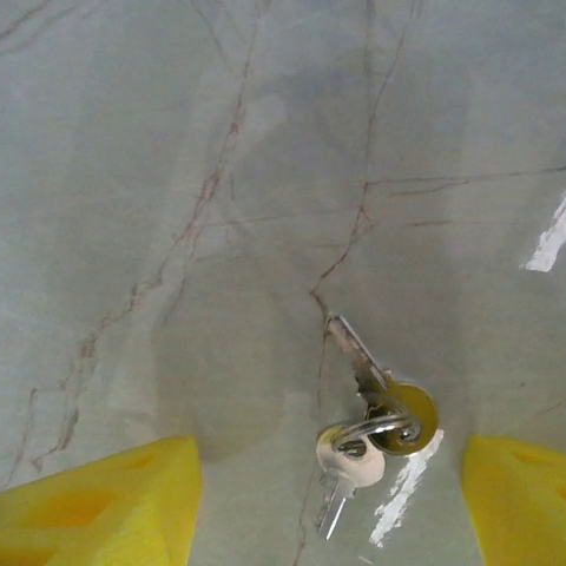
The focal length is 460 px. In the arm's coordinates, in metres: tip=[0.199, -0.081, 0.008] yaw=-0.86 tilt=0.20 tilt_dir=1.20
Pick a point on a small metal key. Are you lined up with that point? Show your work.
Small metal key: at (355, 471)
Spot straight below the gripper: (332, 459)
Error right in the image ~ 0.005 m
Error up in the image ~ -0.002 m
Image right, in the arm's axes = (cos(yaw), sin(yaw)) = (cos(-0.86), sin(-0.86)) = (0.652, -0.758)
Image up, in the arm's axes = (-sin(yaw), cos(yaw)) = (0.758, 0.652)
Move = error right * image right + error up * image up = 0.005 * (0.652, -0.758) + (-0.002) * (0.758, 0.652) = (0.002, -0.005) m
Target = tip + move = (0.199, -0.081) + (0.002, -0.005) = (0.201, -0.086) m
Length of the move = sqrt(0.002**2 + (-0.005)**2) = 0.005 m
Lined up (within 0.02 m)? 0.005 < 0.02, so yes
